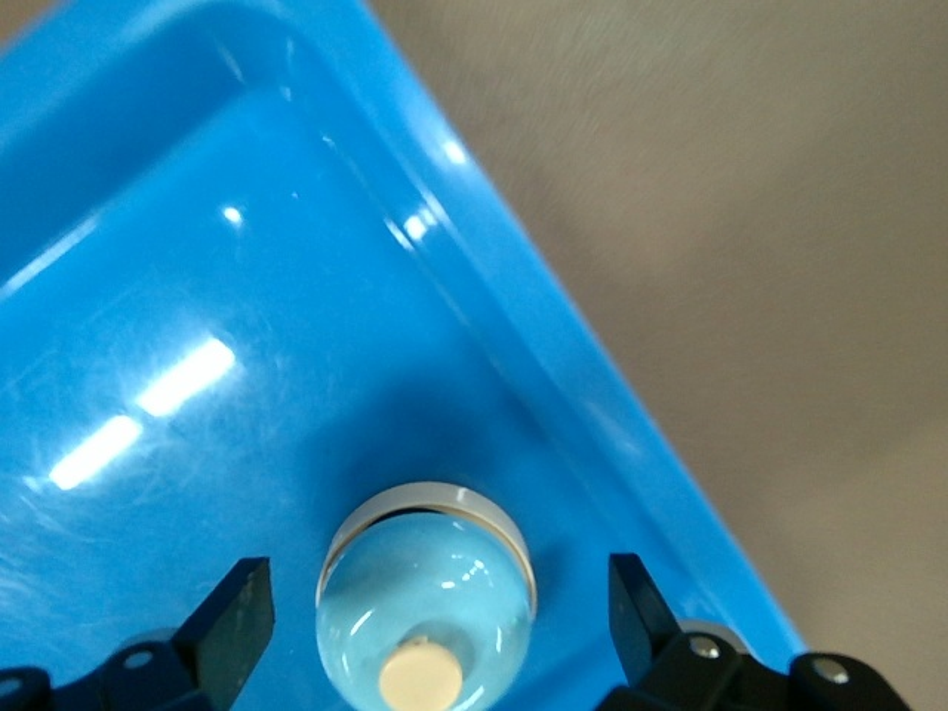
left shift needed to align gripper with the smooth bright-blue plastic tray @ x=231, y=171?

yes

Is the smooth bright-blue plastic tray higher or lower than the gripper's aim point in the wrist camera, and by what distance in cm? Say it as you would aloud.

eleven centimetres up

